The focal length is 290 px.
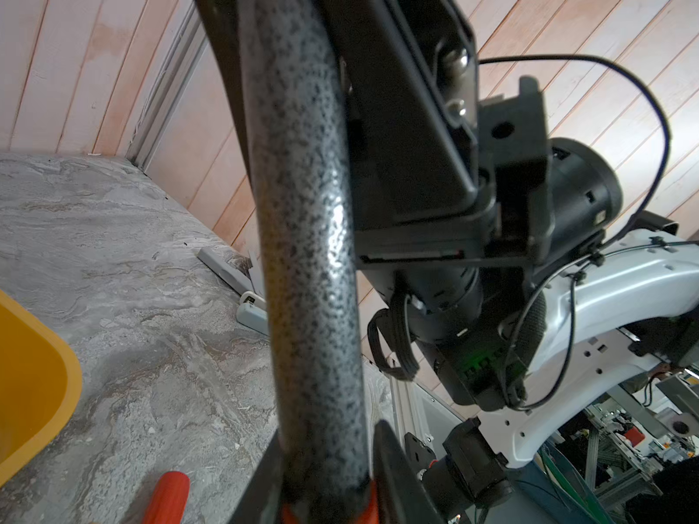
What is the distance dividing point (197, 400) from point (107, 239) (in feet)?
0.795

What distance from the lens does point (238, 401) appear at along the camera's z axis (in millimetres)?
337

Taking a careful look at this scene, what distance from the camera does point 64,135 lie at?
1.461 ft

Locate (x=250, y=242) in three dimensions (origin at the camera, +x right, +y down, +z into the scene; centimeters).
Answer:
(-23.2, -4.2, 66.7)

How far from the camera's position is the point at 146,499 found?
0.711 ft

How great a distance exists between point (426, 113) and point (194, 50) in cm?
67.5

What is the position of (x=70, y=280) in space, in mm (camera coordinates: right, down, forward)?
(-300, 18, 297)

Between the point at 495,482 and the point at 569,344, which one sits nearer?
the point at 569,344

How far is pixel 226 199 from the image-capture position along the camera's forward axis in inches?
25.15

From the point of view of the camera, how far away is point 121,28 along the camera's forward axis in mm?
438

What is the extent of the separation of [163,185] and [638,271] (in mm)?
755

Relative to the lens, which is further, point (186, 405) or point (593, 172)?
point (186, 405)

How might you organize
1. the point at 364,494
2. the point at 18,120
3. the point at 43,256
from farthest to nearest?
the point at 18,120 > the point at 43,256 > the point at 364,494

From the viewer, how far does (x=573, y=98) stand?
0.598 metres

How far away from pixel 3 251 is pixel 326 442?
400mm

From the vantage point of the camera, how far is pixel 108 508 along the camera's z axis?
19.8 cm

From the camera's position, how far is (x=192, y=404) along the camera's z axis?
29.7 centimetres
